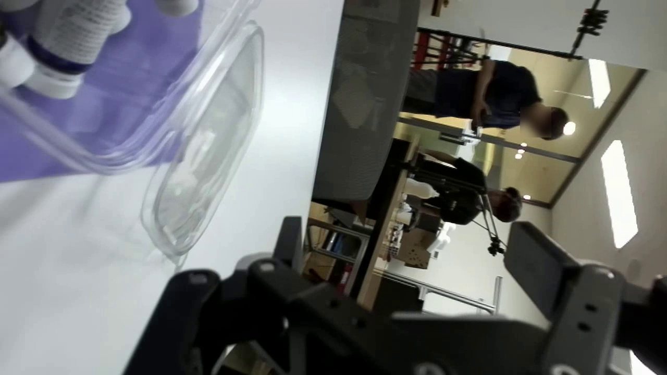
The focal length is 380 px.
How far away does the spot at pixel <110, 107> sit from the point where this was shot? Approximately 215 mm.
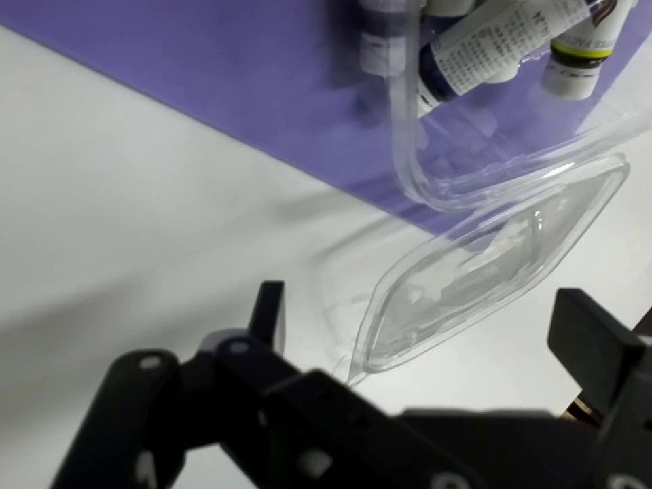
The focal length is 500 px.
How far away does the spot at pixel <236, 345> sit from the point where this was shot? Approximately 115 mm.
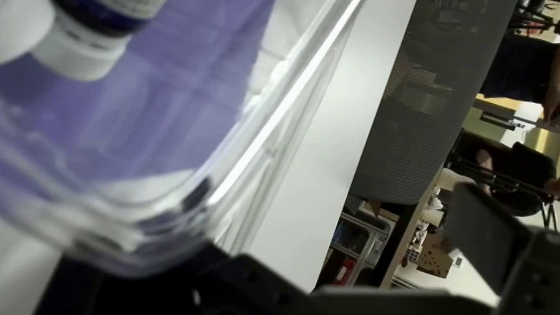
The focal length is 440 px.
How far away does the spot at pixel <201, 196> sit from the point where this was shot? Approximately 138 mm.
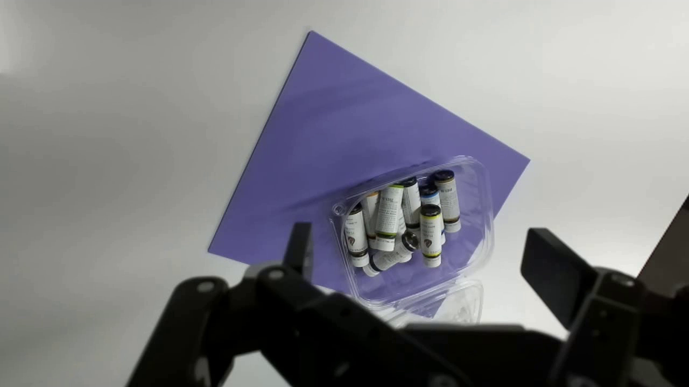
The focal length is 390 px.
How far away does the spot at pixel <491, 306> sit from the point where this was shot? Approximately 589 mm.
